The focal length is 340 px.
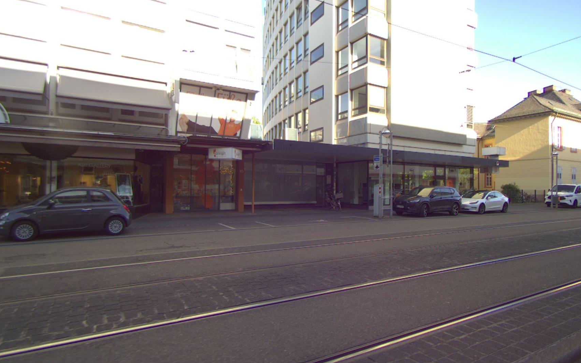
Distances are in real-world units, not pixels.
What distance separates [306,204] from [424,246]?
15.2m

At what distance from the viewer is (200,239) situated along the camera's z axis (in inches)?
372

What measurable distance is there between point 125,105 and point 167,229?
5514 millimetres

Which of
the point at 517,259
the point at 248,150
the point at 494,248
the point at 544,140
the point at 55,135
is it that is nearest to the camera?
the point at 517,259

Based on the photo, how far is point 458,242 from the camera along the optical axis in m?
8.38

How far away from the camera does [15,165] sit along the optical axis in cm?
2161

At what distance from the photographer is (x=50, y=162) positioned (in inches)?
524

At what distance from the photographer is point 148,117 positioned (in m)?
15.4

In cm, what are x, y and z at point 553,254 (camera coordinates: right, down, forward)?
(547, 146, 709)

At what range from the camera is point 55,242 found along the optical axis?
9.07 metres

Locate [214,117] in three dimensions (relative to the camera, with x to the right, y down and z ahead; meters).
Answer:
(-4.08, -3.28, 18.00)

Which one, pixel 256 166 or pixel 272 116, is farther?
pixel 272 116

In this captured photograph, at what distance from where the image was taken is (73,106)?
13.9 metres

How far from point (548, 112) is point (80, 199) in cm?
4201

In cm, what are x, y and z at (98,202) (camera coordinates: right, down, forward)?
(-601, 63, 1048)

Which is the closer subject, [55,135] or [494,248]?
[494,248]

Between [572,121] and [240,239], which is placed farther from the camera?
[572,121]

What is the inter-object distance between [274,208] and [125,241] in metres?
11.7

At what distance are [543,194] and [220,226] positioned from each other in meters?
29.5

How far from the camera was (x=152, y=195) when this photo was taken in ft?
57.2

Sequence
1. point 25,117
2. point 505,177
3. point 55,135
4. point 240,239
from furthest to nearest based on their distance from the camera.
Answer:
point 505,177
point 25,117
point 55,135
point 240,239

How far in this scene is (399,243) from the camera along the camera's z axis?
323 inches

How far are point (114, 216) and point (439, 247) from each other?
374 inches
